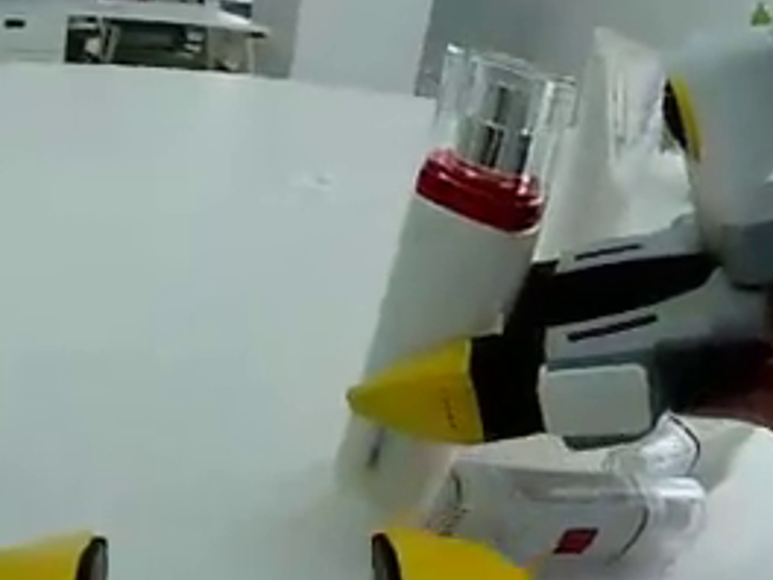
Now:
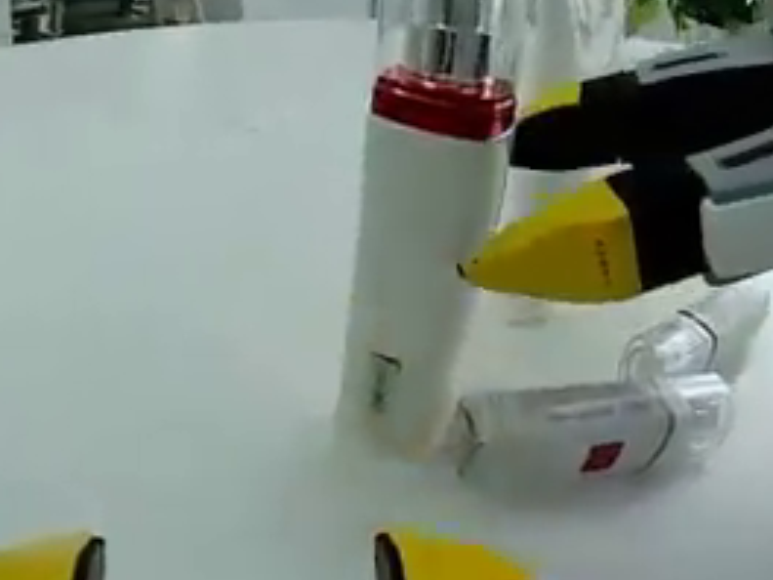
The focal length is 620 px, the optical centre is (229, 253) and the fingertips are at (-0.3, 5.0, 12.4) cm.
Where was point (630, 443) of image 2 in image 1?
[604, 532]
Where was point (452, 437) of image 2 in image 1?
[440, 501]
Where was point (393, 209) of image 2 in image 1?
[421, 284]
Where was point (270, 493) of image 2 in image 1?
[265, 527]
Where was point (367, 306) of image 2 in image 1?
[380, 368]
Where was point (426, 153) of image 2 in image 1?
[459, 236]
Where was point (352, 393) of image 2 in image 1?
[353, 447]
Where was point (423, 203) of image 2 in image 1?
[449, 282]
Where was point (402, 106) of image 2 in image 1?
[444, 190]
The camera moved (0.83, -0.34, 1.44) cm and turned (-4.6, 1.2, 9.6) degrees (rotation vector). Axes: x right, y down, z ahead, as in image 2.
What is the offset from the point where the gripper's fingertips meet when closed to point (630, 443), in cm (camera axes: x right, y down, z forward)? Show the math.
Same point in image 1: (604, 532)
Lens distortion: too large to triangulate
Depth: about 18.2 cm
Right of the camera: about 14.5 cm
Down from the camera: about 6.9 cm
From the fingertips = (right, down, depth) - fingertips = (14.5, 6.9, 18.2) - (-0.3, 5.0, 12.4) = (14.8, 1.9, 5.8) cm
Is that point where the fingertips would close? no
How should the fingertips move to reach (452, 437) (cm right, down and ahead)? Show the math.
Same point in image 1: (440, 501)
Lens distortion: too large to triangulate
Depth: about 20.8 cm
Right of the camera: about 8.1 cm
Down from the camera: about 6.7 cm
From the fingertips = (right, down, depth) - fingertips = (8.1, 6.7, 20.8) - (-0.3, 5.0, 12.4) = (8.4, 1.7, 8.4) cm
Is that point where the fingertips would close? no
